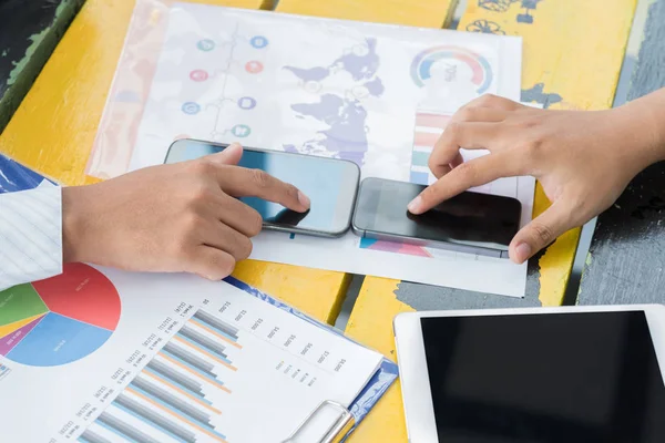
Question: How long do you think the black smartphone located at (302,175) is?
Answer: 13.6 centimetres.

